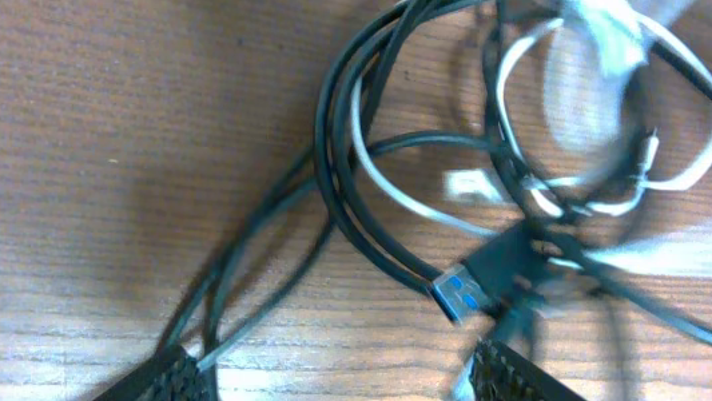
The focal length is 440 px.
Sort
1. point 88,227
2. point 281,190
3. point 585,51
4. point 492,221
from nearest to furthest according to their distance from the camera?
point 88,227 < point 281,190 < point 492,221 < point 585,51

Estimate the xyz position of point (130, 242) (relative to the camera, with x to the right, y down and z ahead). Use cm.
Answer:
(-7.7, 1.4, 14.3)

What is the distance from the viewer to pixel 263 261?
15.8cm

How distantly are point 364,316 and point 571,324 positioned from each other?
4.17 inches

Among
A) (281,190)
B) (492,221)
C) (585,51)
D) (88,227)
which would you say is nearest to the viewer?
(88,227)

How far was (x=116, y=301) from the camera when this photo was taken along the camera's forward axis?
0.458ft

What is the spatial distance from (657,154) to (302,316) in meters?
0.205

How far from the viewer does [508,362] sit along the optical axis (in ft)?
0.273

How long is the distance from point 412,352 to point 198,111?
4.94 inches

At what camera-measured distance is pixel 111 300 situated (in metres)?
0.139

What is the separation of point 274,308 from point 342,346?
0.103ft

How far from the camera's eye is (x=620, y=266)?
0.726 ft

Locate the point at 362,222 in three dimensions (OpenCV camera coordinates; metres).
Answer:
(0.002, 0.009, 0.170)

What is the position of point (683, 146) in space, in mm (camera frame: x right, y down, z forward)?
(177, -29, 243)

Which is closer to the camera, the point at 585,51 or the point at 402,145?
the point at 402,145

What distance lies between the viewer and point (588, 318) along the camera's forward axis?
0.212 metres

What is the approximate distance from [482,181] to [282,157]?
90 mm

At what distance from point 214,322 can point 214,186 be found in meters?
0.049

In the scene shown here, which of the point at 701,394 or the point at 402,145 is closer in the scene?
the point at 402,145

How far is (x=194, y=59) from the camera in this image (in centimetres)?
15.5

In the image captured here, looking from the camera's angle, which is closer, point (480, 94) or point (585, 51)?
point (480, 94)

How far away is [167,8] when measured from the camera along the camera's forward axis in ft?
0.504

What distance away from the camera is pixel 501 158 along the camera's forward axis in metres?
0.199
